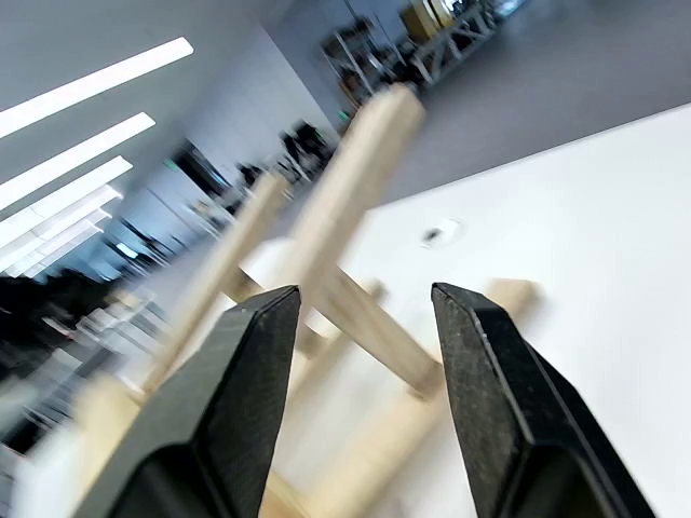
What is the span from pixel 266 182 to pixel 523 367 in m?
0.265

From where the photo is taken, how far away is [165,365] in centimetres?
26.5

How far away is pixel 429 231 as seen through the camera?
445 millimetres

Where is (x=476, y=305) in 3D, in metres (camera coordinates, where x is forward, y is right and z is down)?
(0.076, 0.027, 0.007)

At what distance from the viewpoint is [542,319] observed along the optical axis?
0.799ft

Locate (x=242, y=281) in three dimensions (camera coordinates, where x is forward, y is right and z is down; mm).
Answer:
(270, -96, 5)

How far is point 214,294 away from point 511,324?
23.8cm

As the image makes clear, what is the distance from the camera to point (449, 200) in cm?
47.6

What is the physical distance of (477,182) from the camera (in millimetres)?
463

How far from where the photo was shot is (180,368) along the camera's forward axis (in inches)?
2.40

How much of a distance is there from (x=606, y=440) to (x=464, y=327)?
0.031m

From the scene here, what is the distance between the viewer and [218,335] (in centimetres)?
6.8

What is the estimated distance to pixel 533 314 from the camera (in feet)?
0.824

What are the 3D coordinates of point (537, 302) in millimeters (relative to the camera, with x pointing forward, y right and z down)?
(258, 139, 22)

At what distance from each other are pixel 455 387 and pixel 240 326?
0.178 feet

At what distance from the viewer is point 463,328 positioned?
0.075m
